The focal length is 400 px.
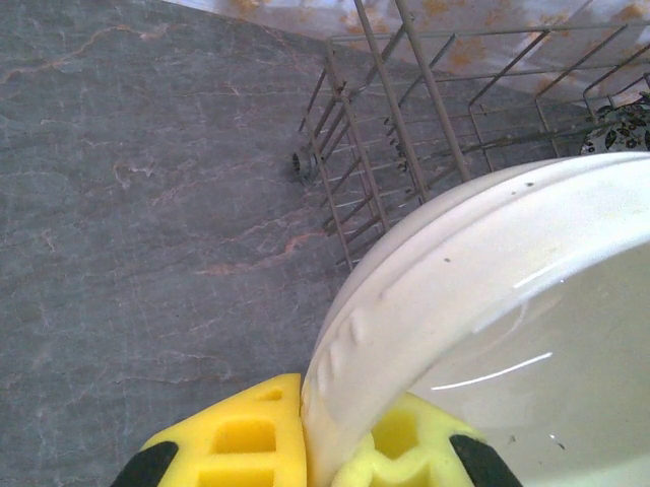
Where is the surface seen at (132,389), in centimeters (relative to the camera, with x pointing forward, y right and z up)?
(35.0, -16.5, -12.8)

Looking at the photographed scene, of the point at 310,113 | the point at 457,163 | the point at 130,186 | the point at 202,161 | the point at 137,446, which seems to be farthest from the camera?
the point at 310,113

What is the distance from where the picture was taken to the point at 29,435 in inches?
12.67

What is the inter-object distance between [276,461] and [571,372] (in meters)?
0.102

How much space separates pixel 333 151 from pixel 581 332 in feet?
1.228

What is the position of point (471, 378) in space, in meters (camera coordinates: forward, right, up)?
(0.121, 0.046, -0.041)

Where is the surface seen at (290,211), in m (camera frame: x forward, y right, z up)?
(0.433, -0.031, 0.036)

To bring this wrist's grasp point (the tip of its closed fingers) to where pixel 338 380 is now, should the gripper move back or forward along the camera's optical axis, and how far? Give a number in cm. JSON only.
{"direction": "back", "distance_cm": 3.0}

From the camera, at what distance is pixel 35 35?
0.410 metres

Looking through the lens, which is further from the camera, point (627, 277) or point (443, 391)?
point (443, 391)

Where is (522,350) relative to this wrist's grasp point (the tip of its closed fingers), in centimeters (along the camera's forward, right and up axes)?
(2.5, 6.0, 0.3)

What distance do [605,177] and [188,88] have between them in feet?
1.487

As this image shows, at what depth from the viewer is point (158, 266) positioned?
1.256 feet

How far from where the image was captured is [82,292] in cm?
35.9

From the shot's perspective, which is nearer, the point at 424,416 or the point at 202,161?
the point at 424,416

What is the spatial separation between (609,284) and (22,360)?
410 millimetres

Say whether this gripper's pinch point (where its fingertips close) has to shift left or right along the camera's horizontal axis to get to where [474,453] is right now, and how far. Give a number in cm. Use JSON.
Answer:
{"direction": "right", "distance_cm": 2.1}

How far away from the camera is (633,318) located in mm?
106

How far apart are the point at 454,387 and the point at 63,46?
0.495 metres

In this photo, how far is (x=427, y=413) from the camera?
0.228 feet

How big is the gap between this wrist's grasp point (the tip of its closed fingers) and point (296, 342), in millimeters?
312

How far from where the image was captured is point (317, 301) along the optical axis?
0.414 metres

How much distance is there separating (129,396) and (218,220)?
18.1 centimetres

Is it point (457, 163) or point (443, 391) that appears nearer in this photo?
point (443, 391)

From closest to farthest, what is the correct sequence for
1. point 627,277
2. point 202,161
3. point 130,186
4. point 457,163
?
point 627,277
point 457,163
point 130,186
point 202,161

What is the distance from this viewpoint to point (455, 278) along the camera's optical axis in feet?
0.187

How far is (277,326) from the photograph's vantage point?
0.397 meters
